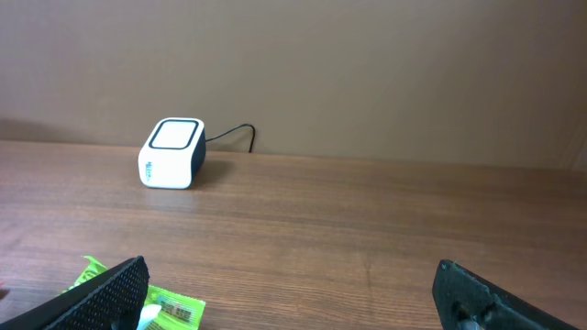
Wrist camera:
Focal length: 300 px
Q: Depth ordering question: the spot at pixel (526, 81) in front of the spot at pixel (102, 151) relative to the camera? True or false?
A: True
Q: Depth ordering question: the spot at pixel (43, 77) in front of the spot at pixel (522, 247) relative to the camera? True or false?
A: False
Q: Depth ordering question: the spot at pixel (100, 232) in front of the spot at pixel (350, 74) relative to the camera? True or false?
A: True
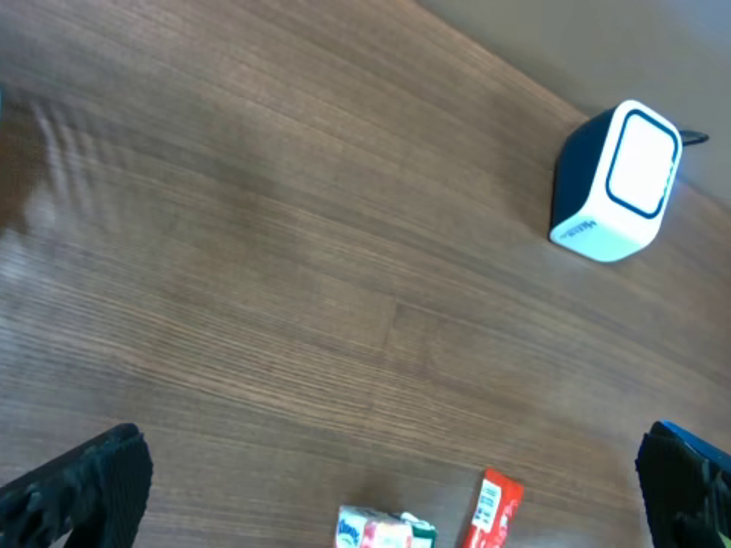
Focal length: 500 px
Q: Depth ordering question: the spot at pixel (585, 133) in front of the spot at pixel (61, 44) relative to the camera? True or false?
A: False
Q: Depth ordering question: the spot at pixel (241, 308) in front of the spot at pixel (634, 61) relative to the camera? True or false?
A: True
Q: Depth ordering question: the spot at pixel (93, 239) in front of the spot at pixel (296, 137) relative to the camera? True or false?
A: True
